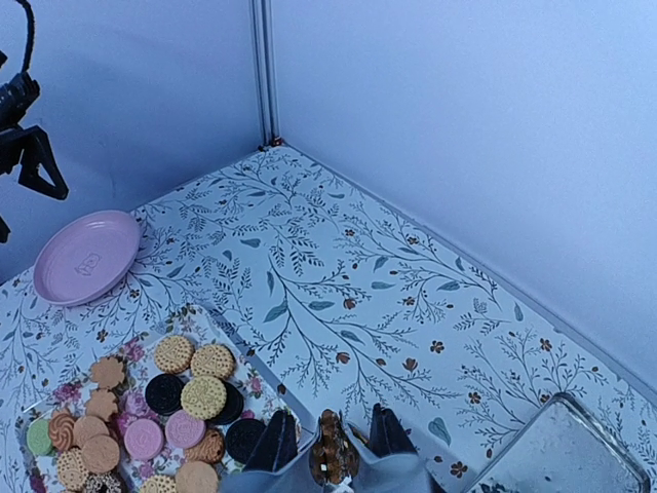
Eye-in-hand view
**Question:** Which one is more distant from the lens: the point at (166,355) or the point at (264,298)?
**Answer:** The point at (264,298).

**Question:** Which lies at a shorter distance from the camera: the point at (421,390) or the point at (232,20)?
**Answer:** The point at (421,390).

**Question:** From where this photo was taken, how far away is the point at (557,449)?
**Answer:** 269 mm.

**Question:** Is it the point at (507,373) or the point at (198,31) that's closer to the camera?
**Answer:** The point at (507,373).

